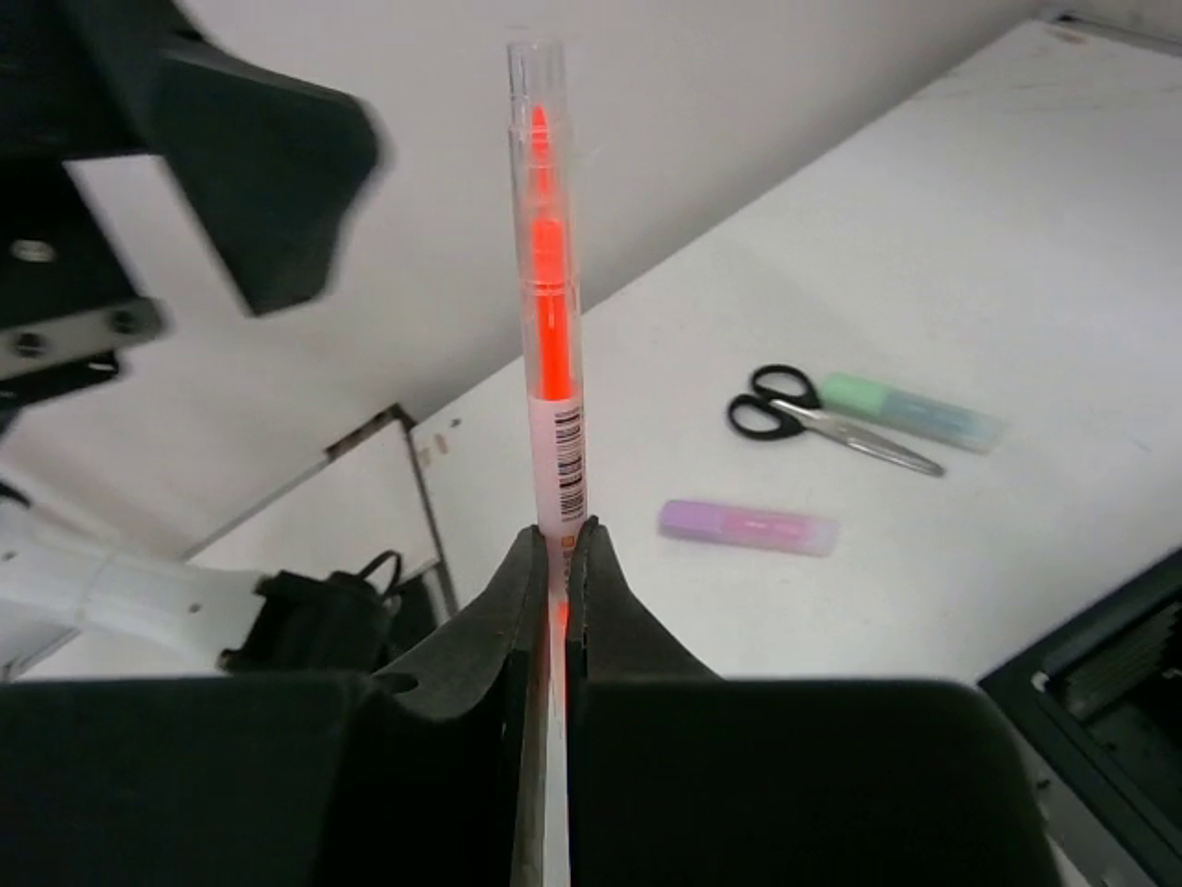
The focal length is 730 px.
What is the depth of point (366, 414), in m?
0.739
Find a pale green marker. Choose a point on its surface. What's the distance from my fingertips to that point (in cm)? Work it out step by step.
Where the fingertips would meet: at (568, 543), depth ~ 14.9 cm
Pale green marker: at (846, 396), depth ~ 49.4 cm
Forward = object depth - fingertip depth = 49.4 - 14.9 = 34.5 cm
Right of the fingertips ~ 17.6 cm
Down from the fingertips ~ -5.5 cm
Total distance = sqrt(forward**2 + right**2 + down**2) = sqrt(34.5**2 + 17.6**2 + (-5.5)**2) = 39.1 cm
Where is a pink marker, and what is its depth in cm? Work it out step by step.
Pixel: (708, 522)
Opposite edges: (660, 515), (835, 539)
Span in the image = sqrt((835 - 660)**2 + (539 - 515)**2) = 177 px
Real span ~ 11.7 cm
Distance from the camera = focal length * real span / span in the image = 730 * 11.7 / 177 = 48.3 cm
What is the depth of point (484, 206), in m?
0.644
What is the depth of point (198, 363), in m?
0.646
